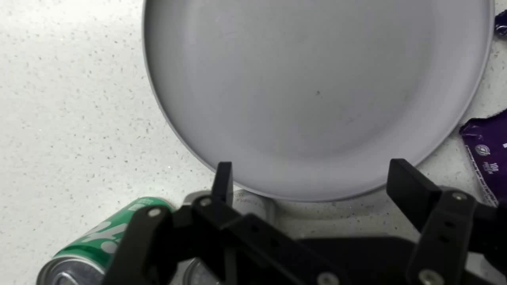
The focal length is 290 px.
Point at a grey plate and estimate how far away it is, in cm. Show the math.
Position in the image: (301, 99)
Edges: (157, 100), (470, 100)
Size in pixels = 470 - 157 = 313 px
Physical size ≈ 24.8 cm
Distance from the camera = focal length × physical size / size in pixels = 290 × 24.8 / 313 = 23.0 cm
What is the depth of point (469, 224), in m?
0.094
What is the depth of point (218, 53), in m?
0.243
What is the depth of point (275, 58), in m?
0.240
